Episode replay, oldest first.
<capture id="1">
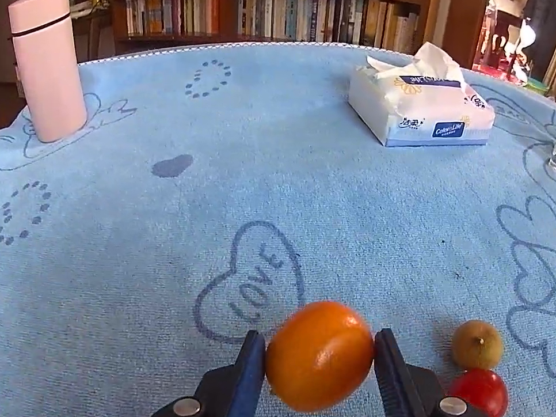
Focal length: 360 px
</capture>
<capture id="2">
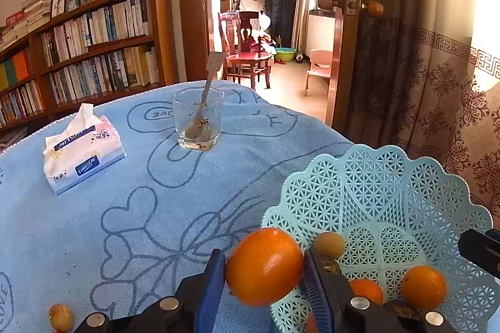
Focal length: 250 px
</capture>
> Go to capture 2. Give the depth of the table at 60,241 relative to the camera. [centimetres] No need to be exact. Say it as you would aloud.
Twenty-two centimetres.
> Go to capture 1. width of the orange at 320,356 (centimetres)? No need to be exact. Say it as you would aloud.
Four centimetres.
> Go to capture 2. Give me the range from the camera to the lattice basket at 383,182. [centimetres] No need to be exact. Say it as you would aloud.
Twenty-four centimetres.
